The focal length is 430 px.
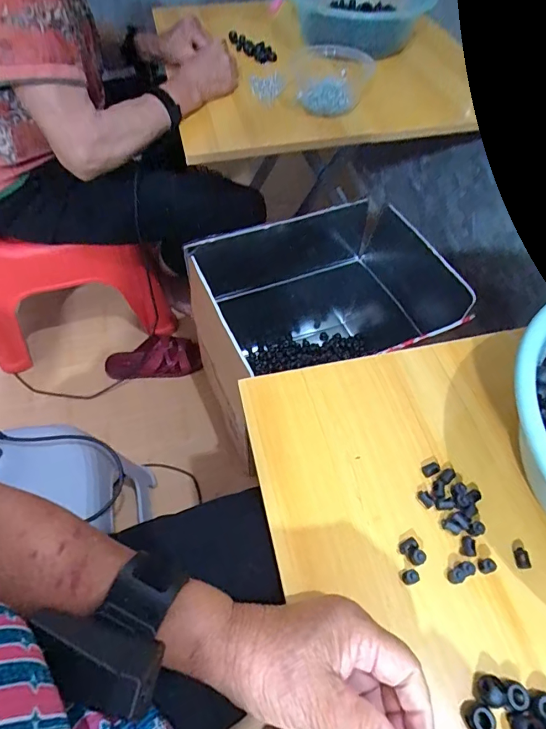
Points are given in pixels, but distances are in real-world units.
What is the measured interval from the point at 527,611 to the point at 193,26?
3.582 ft

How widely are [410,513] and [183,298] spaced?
856mm

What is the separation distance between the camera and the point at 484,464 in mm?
385

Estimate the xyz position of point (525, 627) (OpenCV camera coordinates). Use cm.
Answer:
(18.4, 19.1, 31.7)

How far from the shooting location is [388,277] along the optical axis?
3.381ft

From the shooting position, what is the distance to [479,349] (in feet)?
1.51

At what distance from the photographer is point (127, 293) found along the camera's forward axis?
100.8 centimetres

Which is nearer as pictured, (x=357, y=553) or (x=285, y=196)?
(x=357, y=553)

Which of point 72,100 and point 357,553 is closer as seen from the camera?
point 357,553

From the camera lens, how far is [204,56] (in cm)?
75.4

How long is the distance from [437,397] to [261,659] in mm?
278

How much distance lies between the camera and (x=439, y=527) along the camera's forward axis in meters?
0.35

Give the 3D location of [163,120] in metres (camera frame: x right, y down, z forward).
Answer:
(-0.176, -0.392, 0.699)

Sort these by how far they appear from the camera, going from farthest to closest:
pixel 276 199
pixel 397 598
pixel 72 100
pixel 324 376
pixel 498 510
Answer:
pixel 276 199 → pixel 72 100 → pixel 324 376 → pixel 498 510 → pixel 397 598

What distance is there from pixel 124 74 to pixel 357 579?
1.15m

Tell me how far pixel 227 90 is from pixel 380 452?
730mm

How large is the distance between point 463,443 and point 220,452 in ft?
1.98

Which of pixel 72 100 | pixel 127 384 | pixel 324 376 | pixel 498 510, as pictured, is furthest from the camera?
pixel 127 384

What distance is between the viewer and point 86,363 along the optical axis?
1.05 m

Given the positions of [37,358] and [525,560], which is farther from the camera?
[37,358]

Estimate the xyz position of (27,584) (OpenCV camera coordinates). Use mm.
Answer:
(-133, 119, 235)

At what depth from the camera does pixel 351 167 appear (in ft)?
4.48

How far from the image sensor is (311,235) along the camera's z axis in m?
0.84
